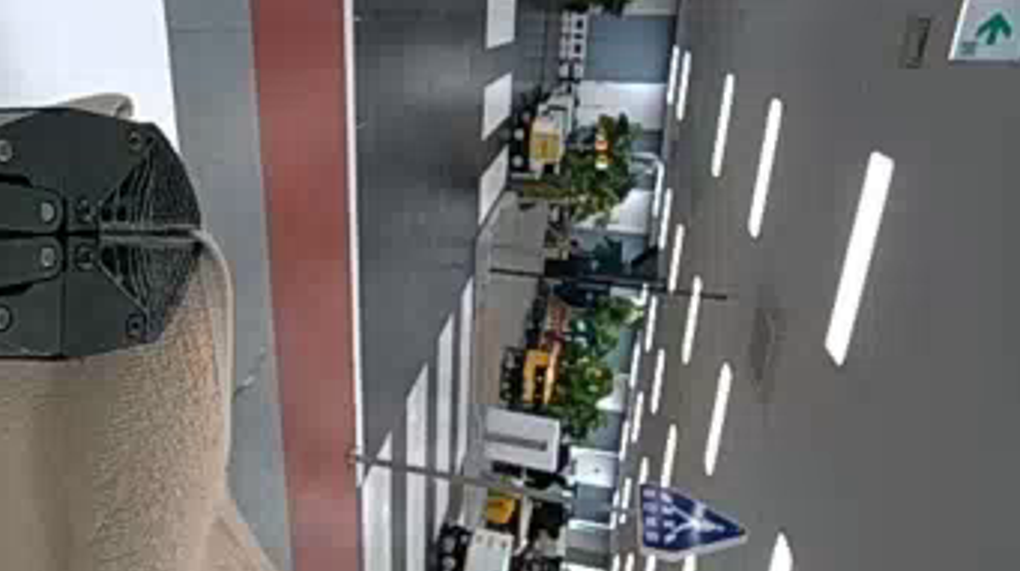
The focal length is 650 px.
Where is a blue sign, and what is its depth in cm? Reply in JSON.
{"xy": [683, 527], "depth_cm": 305.5}
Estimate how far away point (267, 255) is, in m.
2.443
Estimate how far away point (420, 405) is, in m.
5.101
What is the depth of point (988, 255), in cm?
252.4
